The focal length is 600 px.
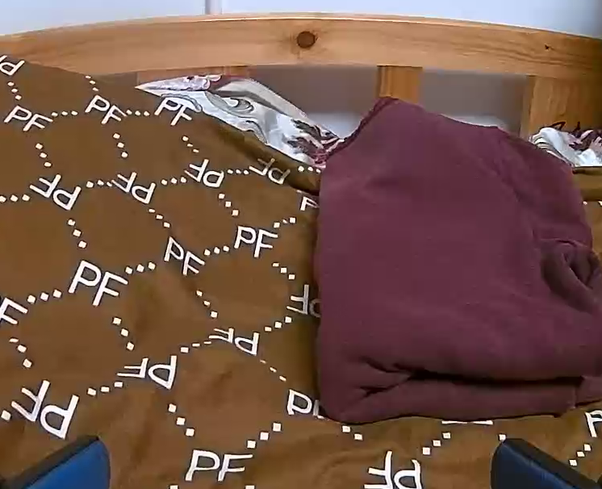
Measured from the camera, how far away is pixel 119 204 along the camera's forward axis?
1.388 feet

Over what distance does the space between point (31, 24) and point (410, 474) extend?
0.62m

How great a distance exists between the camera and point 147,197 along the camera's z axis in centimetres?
45.2

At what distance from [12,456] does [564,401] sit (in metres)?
0.33

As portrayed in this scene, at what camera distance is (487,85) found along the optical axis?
695 mm

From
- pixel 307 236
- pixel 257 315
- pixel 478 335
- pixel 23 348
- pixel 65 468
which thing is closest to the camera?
pixel 65 468

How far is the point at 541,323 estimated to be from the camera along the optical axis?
348 mm

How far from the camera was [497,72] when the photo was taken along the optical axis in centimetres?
65.6

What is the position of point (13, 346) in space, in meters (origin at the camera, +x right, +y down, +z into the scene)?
(-0.158, 0.054, 0.298)

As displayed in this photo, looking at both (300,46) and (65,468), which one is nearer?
(65,468)

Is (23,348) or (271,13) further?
(271,13)

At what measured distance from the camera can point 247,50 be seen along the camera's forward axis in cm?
61.3

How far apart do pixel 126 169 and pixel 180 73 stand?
7.92 inches

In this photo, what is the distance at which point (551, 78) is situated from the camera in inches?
26.32

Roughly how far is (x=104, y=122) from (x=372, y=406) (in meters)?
0.31

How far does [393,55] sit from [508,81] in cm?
16.5

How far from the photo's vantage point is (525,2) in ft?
2.26

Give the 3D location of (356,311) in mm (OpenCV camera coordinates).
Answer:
(33, 39, 352)

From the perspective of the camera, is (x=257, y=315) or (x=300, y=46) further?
(x=300, y=46)

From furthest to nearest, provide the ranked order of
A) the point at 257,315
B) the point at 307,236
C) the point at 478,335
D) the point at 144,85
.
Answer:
the point at 144,85, the point at 307,236, the point at 257,315, the point at 478,335

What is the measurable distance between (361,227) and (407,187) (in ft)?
0.20

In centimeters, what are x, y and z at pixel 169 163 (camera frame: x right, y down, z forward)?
(-10.9, -6.9, 49.1)

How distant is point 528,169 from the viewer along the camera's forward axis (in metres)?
0.46
